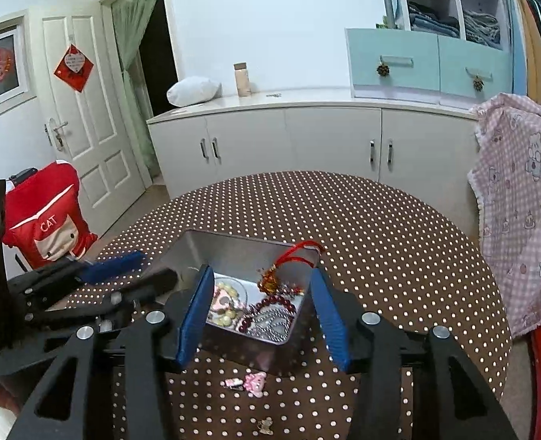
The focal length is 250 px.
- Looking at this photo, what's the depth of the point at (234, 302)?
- ~24.2 centimetres
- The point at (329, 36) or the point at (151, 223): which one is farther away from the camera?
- the point at (329, 36)
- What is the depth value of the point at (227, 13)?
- ~105.6 centimetres
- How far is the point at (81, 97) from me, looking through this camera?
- ~128.0 centimetres
